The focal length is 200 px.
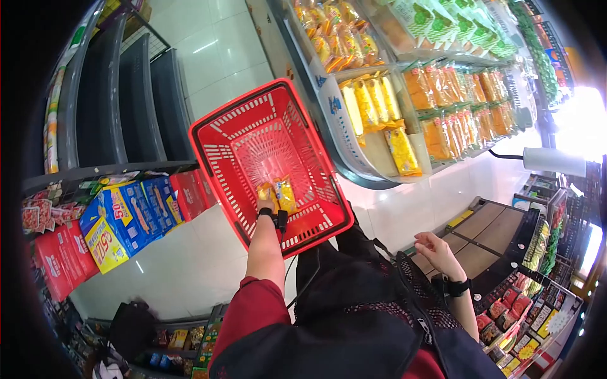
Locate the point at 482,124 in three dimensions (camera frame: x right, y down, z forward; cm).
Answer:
(56.7, -25.3, 45.9)

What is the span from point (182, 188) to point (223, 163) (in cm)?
38.7

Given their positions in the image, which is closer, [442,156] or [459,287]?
[459,287]

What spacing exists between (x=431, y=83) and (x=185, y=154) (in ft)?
4.078

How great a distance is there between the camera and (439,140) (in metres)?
0.409

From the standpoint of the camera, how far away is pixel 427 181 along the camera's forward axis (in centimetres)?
153.4

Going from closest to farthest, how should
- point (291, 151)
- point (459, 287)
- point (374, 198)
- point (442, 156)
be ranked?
point (459, 287) < point (442, 156) < point (291, 151) < point (374, 198)

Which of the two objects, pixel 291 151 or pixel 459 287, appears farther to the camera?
pixel 291 151

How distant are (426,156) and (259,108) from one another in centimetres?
51.0

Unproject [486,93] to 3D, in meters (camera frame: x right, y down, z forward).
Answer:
(0.608, -0.379, 0.429)

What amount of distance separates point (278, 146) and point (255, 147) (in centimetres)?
9.1

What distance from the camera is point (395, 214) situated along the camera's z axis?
1520mm

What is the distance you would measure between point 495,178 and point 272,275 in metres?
3.012

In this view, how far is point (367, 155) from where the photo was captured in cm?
52.0

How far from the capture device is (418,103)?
0.402 metres

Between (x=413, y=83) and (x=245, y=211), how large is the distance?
0.609 meters

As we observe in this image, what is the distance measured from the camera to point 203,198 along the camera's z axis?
964 millimetres

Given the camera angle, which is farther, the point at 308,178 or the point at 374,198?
the point at 374,198

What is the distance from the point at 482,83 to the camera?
416mm

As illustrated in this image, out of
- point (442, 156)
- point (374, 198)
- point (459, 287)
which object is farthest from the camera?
point (374, 198)

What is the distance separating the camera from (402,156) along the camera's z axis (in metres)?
0.478

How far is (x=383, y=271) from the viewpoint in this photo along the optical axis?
1.129ft

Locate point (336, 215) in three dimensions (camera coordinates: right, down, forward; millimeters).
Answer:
(55, 60, 633)
